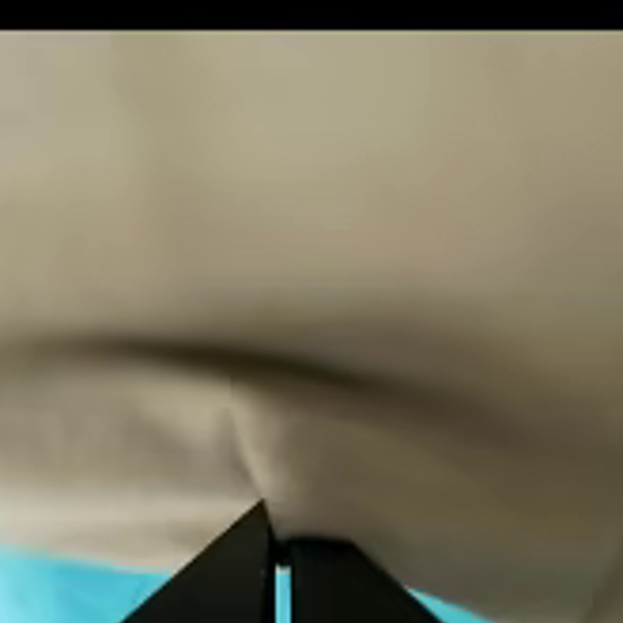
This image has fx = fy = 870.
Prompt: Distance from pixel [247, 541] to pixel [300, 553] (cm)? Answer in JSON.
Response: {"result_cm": 0.9}

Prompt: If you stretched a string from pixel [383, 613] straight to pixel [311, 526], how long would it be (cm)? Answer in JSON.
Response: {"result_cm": 3.5}

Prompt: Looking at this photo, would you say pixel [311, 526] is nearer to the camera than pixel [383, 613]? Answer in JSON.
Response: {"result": false}

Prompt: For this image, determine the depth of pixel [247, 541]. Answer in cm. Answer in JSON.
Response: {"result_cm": 13.9}

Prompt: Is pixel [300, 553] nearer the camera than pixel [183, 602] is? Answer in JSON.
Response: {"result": false}

